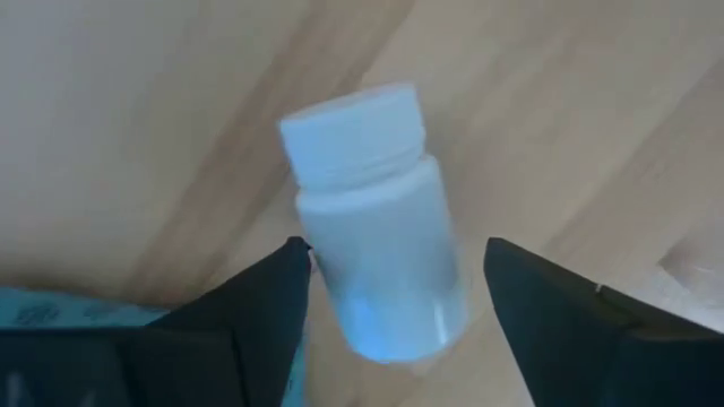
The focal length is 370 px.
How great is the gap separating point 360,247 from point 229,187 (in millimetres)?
52

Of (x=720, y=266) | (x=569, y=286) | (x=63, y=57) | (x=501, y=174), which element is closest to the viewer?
(x=569, y=286)

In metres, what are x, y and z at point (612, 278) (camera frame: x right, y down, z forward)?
(0.102, 0.030, 0.147)

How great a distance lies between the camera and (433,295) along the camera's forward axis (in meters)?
0.094

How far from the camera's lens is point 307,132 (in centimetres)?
8.2

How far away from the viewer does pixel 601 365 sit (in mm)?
63

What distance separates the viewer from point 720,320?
0.535 feet

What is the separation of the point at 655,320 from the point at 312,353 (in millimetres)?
107

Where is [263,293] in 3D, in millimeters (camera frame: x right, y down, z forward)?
(-21, 19, 76)

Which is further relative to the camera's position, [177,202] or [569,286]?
[177,202]

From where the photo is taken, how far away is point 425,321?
94 millimetres

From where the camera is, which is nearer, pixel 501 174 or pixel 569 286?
pixel 569 286

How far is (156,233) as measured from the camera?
0.115m

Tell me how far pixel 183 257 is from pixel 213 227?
0.014 meters

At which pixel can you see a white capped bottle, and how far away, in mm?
(379, 244), 87 mm

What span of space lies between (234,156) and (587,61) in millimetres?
118

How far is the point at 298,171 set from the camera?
8.9 centimetres

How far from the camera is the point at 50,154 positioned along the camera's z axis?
0.342ft
